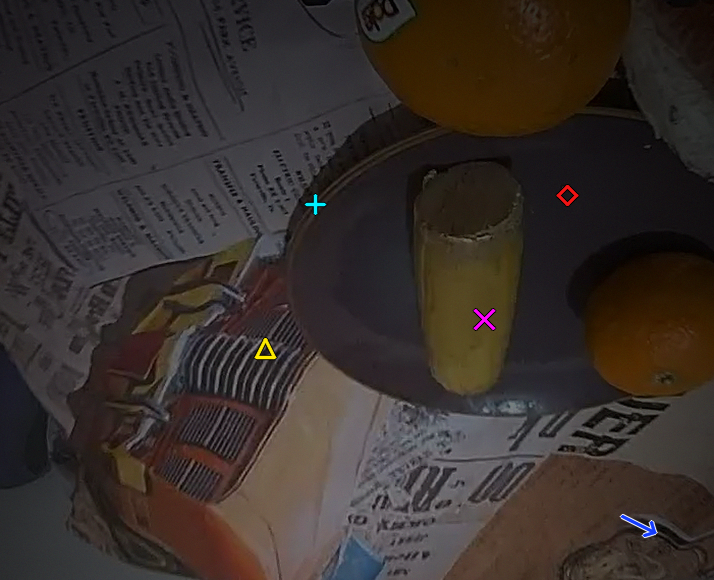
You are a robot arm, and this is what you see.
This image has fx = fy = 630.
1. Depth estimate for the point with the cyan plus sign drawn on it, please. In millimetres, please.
The picture puts the point with the cyan plus sign drawn on it at a depth of 205 mm.
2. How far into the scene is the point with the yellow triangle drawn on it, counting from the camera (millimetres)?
The picture puts the point with the yellow triangle drawn on it at a depth of 303 mm.
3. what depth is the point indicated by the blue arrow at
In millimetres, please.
The depth of the point indicated by the blue arrow is 446 mm.
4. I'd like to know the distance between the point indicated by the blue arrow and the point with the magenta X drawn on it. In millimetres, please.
Between the point indicated by the blue arrow and the point with the magenta X drawn on it, the distance is 350 mm.
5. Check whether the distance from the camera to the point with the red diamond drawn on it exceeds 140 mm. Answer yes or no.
yes
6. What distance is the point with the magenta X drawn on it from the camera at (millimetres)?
From where the picture was taken, the point with the magenta X drawn on it is about 219 mm away.
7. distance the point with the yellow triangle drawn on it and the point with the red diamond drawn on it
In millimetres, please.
distance from the point with the yellow triangle drawn on it to the point with the red diamond drawn on it is roughly 163 mm
